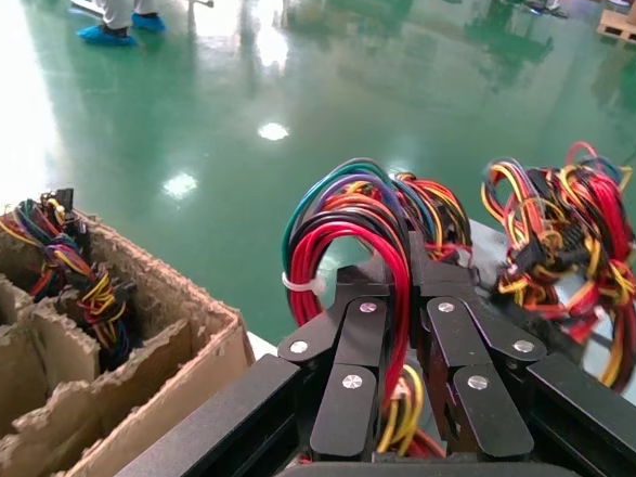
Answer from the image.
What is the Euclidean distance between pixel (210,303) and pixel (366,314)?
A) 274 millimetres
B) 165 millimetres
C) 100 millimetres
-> A
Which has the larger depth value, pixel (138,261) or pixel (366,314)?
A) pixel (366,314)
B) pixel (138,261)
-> B
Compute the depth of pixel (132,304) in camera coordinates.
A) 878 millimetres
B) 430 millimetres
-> B
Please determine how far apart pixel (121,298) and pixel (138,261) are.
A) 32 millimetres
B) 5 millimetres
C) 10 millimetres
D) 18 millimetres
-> A
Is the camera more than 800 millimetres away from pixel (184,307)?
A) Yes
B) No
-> B
